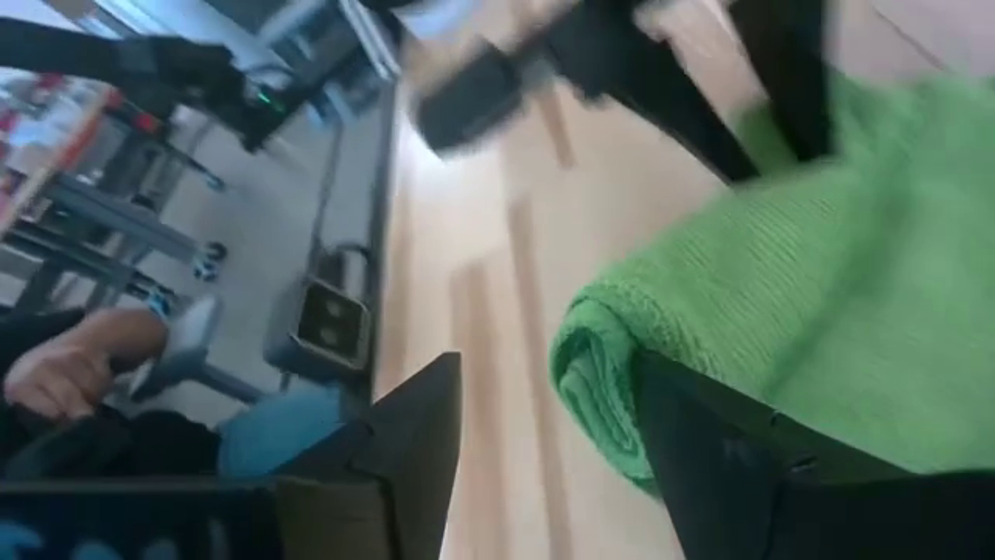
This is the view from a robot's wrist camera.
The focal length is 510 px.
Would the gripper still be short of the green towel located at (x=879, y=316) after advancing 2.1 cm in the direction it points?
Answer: Yes
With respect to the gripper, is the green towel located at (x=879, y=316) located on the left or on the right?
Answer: Right
